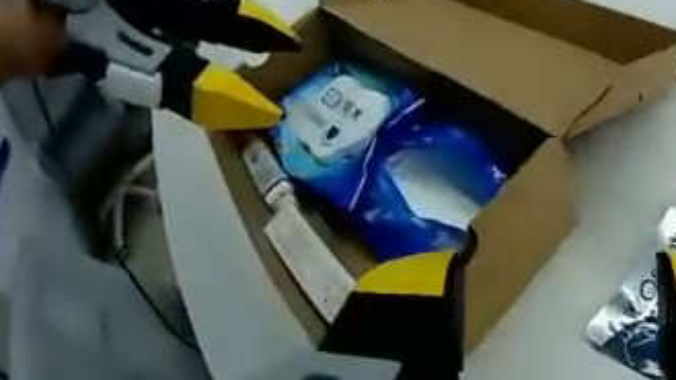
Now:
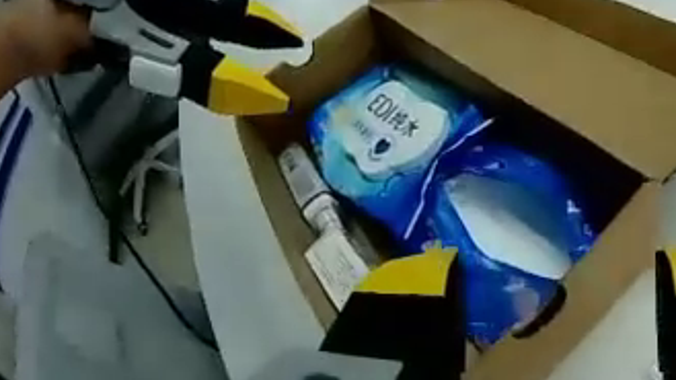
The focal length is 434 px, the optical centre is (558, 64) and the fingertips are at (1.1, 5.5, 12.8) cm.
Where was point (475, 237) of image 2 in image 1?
[409, 201]
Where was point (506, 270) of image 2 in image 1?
[433, 226]
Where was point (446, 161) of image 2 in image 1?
[385, 138]
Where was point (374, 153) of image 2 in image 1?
[326, 139]
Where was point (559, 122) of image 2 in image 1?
[484, 96]
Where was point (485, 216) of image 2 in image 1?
[419, 183]
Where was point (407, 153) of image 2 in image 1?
[354, 136]
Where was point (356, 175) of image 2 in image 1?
[310, 161]
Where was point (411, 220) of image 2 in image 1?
[356, 193]
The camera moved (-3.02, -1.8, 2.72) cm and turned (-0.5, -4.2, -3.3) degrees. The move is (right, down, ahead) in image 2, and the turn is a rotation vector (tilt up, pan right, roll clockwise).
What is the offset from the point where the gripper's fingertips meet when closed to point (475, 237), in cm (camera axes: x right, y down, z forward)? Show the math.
In image 1: (409, 201)
Lens distortion: large, but it has little effect on this depth
Corrected for the turn = (409, 201) rotated by (0.5, 4.2, 3.3) degrees = (437, 186)
Shift in y = 186 - 237 = -51 px
Pixels from centre = 186 - 64 = 122 px
Depth = (focal length × move down - pixels from centre × move ahead) / shift = (434 × (-1.8) - 122 × 2.72) / (-51) = (-781.2 - 331.84) / (-51) = -1113.04 / (-51) = 21.8 cm
Right of the camera ≈ -4.5 cm
Down from the camera ≈ 9.4 cm
Offset = (right, down, depth) - fingertips = (-4.5, 9.4, 21.8) - (1.1, 5.5, 12.8) = (-5.6, 3.9, 9.0) cm
Would the fingertips close on that exact spot? no
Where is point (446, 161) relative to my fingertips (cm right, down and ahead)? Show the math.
In image 1: (385, 138)
Lens distortion: small
Corrected for the turn = (385, 138) rotated by (0.5, 4.2, 3.3) degrees = (417, 123)
Shift in y = 123 - 161 = -38 px
Pixels from centre = 123 - 64 = 59 px
Depth = (focal length × move down - pixels from centre × move ahead) / shift = (434 × (-1.8) - 59 × 2.72) / (-38) = (-781.2 - 160.48) / (-38) = -941.68 / (-38) = 24.8 cm
Right of the camera ≈ -6.6 cm
Down from the camera ≈ 5.8 cm
Offset = (right, down, depth) - fingertips = (-6.6, 5.8, 24.8) - (1.1, 5.5, 12.8) = (-7.7, 0.3, 12.0) cm
Would the fingertips close on that exact spot? no
